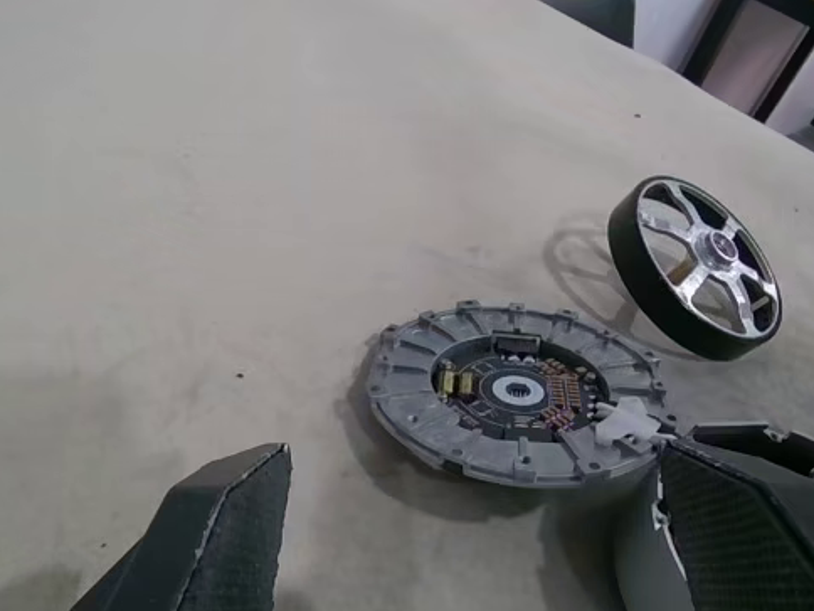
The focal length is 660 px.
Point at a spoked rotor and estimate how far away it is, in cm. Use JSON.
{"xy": [697, 270], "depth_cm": 26.7}
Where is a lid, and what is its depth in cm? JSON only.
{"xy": [518, 391], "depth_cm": 20.3}
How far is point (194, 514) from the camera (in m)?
0.07
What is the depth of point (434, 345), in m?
0.21
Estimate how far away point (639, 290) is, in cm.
26.5
